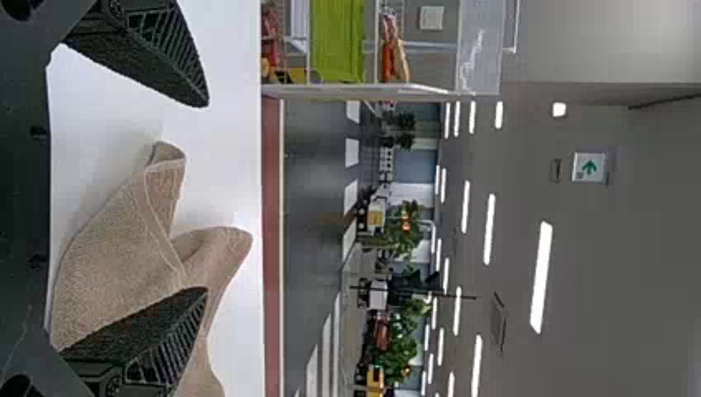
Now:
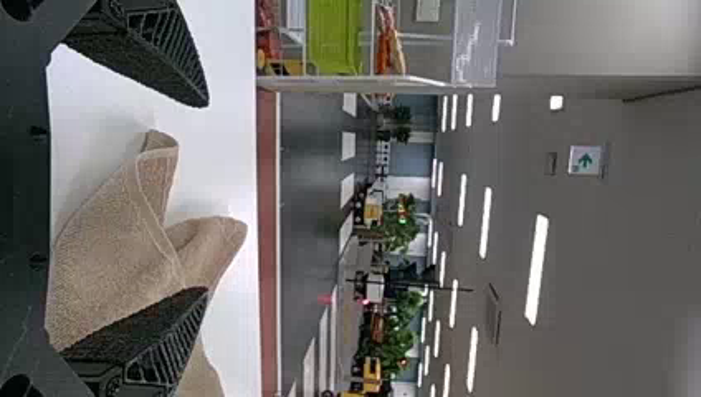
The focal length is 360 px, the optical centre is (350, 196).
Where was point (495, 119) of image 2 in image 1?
[498, 126]
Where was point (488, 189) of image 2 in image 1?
[492, 195]
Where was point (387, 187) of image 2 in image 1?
[391, 194]
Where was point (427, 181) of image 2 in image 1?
[430, 187]
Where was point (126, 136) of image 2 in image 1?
[134, 148]
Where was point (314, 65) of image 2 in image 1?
[318, 73]
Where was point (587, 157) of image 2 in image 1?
[591, 164]
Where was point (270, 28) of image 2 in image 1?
[274, 37]
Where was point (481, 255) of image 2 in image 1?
[485, 262]
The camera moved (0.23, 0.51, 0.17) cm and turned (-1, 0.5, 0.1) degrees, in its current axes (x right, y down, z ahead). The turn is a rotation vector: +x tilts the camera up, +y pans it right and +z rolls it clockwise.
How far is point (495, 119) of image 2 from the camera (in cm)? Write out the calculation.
Same point in image 1: (498, 126)
Lens distortion: small
Corrected for the turn = (498, 126) rotated by (1, -0.5, -0.1) degrees = (495, 119)
Shift in x = 495 − 495 = 0 px, too small to triangulate
Depth ≈ 629.7 cm
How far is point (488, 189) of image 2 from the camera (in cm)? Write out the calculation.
Same point in image 1: (492, 195)
Lens distortion: small
Corrected for the turn = (492, 195) rotated by (1, -0.5, -0.1) degrees = (488, 188)
Shift in y = 188 − 189 = -1 px, too small to triangulate
Depth ≈ 644.5 cm
